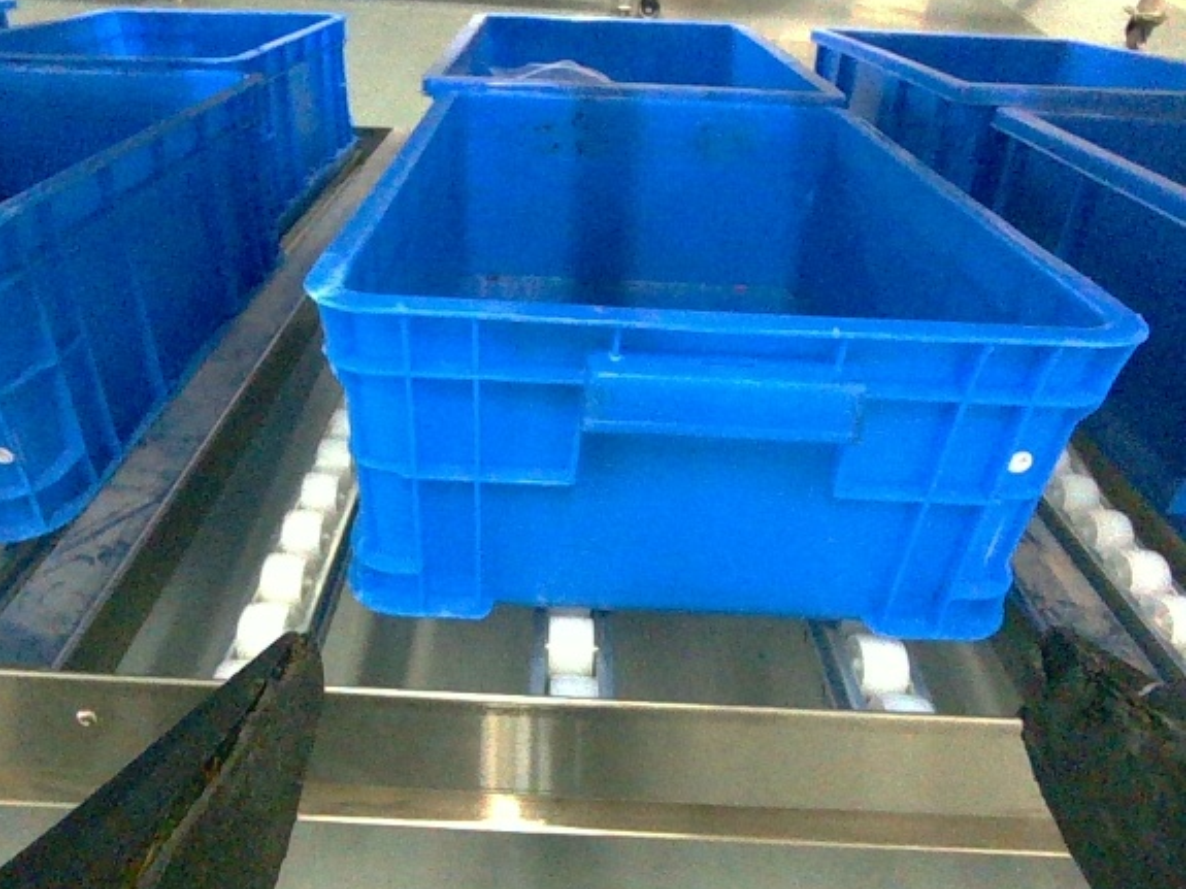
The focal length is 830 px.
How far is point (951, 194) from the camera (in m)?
0.48
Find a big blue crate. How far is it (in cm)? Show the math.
Location: (675, 353)
Opposite edges: (326, 347), (1111, 381)
Size in pixels = √((1111 − 326)² + (381 − 347)²) = 786 px
Real size ≈ 31.7 cm
Distance from the camera = focal length × real size ÷ size in pixels = 830 × 31.7 ÷ 786 = 33.5 cm
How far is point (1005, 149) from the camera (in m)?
0.68
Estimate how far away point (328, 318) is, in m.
0.32
